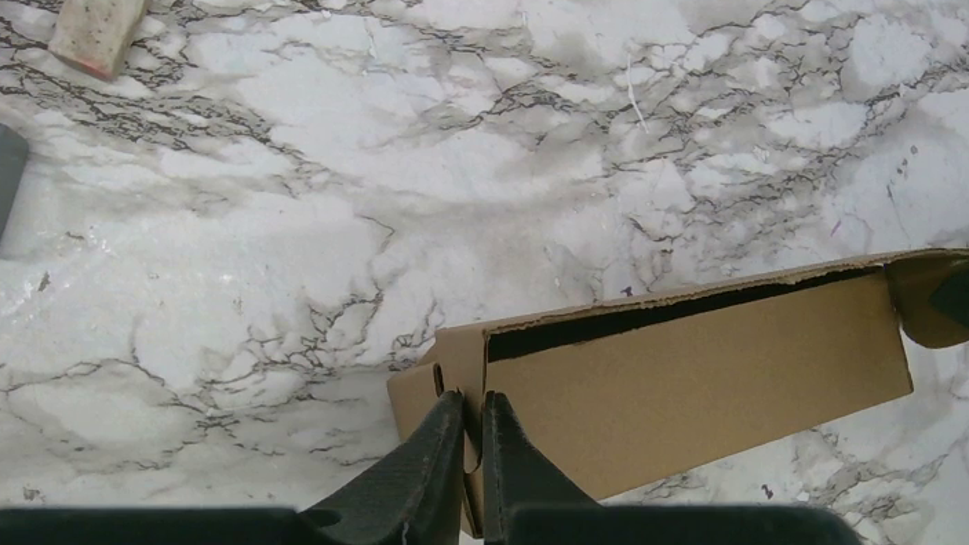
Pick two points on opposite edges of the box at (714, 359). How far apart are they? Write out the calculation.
Physical size: about 5.7 cm
Edge pixels: (692, 287), (742, 450)
Size in the image = sqrt((742 - 692)^2 + (450 - 287)^2) = 170 px
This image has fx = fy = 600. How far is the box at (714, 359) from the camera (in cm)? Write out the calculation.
Depth = focal length * physical size / size in the image = 600 * 5.7 / 170 = 20.1 cm
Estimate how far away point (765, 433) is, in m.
0.202
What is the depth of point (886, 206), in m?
0.356
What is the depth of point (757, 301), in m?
0.202
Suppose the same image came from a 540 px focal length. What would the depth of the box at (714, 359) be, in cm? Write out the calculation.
Depth = focal length * physical size / size in the image = 540 * 5.7 / 170 = 18.1 cm
